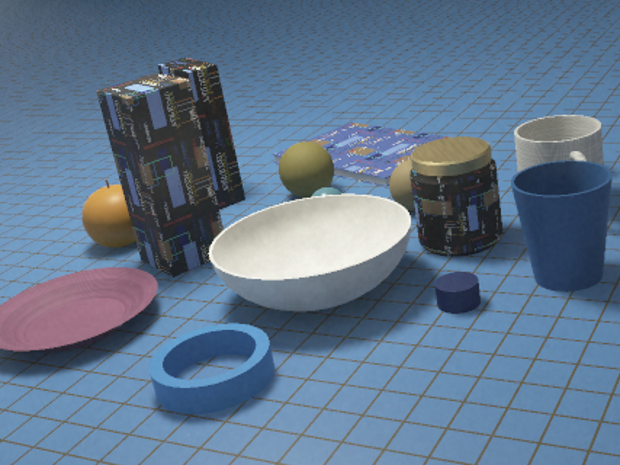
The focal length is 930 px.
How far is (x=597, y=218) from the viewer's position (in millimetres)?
764

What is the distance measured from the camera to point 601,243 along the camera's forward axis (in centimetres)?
78.2

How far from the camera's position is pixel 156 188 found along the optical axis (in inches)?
36.93

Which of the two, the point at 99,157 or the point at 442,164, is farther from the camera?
the point at 99,157

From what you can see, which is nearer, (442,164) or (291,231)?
(442,164)

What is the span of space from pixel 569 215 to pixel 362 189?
39.4 cm

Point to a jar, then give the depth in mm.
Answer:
(456,196), 867 mm

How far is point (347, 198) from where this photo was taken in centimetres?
94.0

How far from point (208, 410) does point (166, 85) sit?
354 millimetres

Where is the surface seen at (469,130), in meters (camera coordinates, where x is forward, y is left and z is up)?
(1.259, -0.219, 0.140)

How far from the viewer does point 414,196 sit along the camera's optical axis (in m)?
0.902

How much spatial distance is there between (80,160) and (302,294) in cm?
75.9

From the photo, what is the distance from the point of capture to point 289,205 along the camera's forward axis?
949mm

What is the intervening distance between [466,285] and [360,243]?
0.161 m

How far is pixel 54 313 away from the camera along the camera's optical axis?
3.063 feet

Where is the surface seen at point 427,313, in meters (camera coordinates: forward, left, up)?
(0.805, -0.103, -0.070)

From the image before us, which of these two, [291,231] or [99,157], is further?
[99,157]

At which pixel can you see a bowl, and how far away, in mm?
(311, 250), 941 mm

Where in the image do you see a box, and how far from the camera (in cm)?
[163, 170], 93.8 cm

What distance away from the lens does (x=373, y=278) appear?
80.5cm
